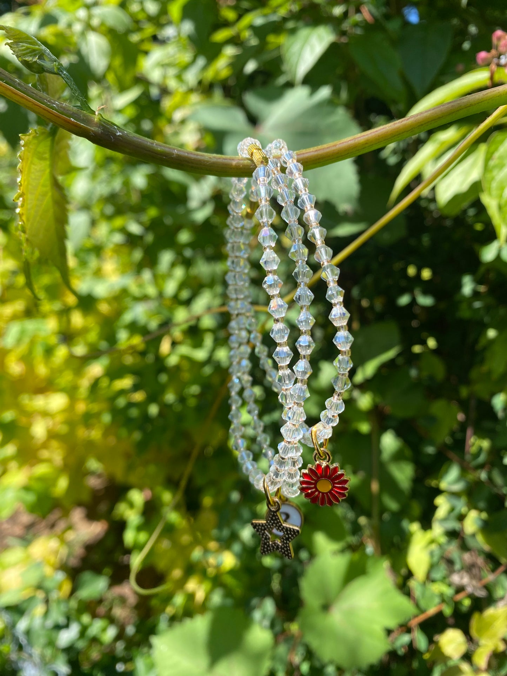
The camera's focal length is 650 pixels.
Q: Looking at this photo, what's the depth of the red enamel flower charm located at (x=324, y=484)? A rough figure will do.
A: 6 inches
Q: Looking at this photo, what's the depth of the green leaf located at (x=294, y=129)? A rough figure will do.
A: 10 inches
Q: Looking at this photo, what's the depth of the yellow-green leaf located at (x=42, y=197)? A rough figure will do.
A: 6 inches
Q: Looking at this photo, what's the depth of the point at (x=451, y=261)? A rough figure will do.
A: 11 inches
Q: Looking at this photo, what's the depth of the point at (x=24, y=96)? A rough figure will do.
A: 5 inches
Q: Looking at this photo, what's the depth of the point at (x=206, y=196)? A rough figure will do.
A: 13 inches
